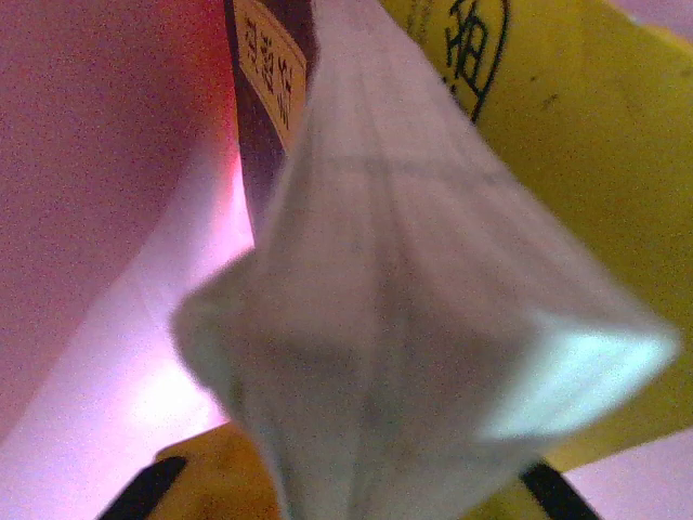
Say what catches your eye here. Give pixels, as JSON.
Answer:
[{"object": "dark book", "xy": [258, 119]}]

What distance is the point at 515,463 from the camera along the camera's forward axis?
6.2 cm

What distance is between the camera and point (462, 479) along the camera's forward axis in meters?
0.059

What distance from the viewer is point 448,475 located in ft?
0.193

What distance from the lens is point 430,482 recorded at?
0.058 metres

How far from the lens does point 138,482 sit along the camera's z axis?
0.057m

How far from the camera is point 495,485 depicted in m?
0.058

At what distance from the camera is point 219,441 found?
0.069 metres

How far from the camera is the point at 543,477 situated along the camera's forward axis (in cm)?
5.9
